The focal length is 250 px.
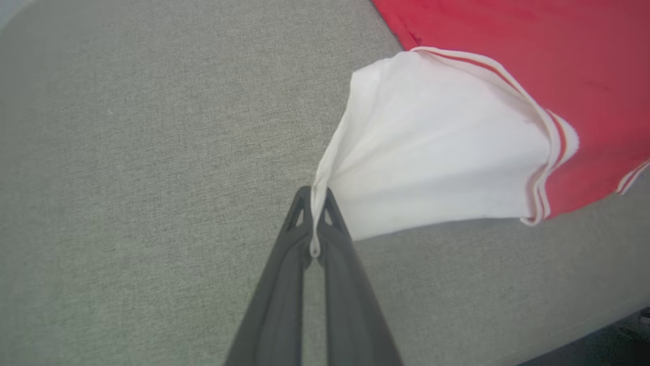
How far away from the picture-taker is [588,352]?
150 millimetres

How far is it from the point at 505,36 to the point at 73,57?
40.9 centimetres

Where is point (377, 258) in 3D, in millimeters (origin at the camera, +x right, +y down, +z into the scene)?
(36, 55, 164)

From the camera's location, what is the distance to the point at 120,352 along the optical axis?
147mm

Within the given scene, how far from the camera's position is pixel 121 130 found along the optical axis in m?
0.191

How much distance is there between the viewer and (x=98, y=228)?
0.167m

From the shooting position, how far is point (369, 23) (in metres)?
0.225

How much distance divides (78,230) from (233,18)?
0.717 feet

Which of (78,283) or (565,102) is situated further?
(565,102)

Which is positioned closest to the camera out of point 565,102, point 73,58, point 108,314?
point 108,314

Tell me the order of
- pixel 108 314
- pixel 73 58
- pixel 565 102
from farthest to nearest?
1. pixel 73 58
2. pixel 565 102
3. pixel 108 314

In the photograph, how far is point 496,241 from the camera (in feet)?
0.552

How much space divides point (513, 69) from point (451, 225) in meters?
0.146

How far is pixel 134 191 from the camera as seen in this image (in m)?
0.174

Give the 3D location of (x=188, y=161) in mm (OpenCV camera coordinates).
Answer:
(-98, -11, 180)

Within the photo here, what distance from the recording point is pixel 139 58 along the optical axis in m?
0.219

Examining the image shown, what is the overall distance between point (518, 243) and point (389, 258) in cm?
9.3

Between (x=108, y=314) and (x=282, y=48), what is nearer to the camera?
(x=108, y=314)

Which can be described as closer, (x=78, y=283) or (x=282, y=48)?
(x=78, y=283)

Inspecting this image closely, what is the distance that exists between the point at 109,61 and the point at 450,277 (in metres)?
0.338

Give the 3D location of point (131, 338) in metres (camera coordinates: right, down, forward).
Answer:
(-0.120, 0.102, 0.149)

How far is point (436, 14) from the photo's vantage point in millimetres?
228

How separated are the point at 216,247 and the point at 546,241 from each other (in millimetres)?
228
